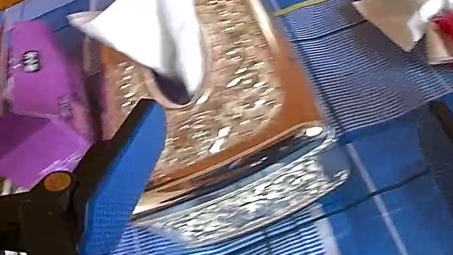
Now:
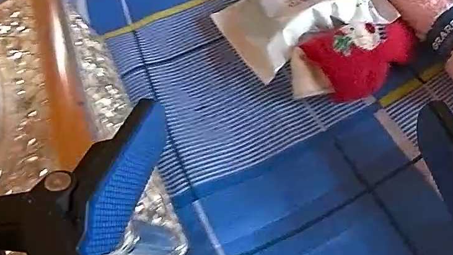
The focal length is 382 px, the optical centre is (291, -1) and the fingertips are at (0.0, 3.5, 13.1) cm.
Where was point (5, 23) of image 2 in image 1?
out of view
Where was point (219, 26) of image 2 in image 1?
[360, 11]
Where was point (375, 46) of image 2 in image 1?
out of view
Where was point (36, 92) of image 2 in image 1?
[244, 28]
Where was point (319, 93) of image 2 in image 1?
[448, 60]
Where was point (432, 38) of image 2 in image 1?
out of view
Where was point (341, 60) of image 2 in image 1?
out of view
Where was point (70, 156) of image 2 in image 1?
[283, 71]
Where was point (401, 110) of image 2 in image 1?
out of view
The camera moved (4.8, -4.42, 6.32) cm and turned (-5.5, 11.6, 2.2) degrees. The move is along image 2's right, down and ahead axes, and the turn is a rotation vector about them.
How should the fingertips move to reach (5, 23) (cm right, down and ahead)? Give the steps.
Match in image 1: out of view, so can't triangulate
Depth by eye ≈ 17.1 cm
Right of the camera ≈ -16.1 cm
Down from the camera ≈ 1.4 cm
From the fingertips = (right, down, depth) − fingertips = (-16.1, 1.4, 17.1) − (0.0, 3.5, 13.1) = (-16.1, -2.1, 4.0) cm
Between the fingers? no
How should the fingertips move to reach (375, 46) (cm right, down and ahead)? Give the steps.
Match in image 1: out of view, so can't triangulate
Depth by eye ≈ 24.5 cm
Right of the camera ≈ 5.6 cm
Down from the camera ≈ 3.1 cm
From the fingertips = (right, down, depth) − fingertips = (5.6, 3.1, 24.5) − (0.0, 3.5, 13.1) = (5.6, -0.4, 11.4) cm
Between the fingers? no
